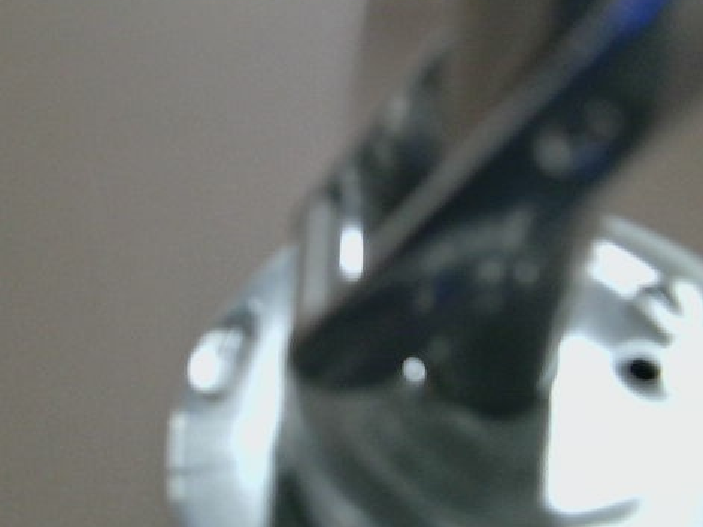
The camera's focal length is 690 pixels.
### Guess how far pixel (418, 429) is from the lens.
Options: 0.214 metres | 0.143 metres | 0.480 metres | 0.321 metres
0.143 metres

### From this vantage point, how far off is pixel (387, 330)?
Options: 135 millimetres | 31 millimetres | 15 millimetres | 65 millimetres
135 millimetres

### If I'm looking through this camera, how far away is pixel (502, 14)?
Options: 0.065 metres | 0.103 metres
0.103 metres

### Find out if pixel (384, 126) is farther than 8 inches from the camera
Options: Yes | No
No

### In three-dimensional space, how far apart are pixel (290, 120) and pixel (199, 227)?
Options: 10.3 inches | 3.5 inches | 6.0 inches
3.5 inches

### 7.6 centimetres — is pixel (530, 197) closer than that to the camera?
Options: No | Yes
No

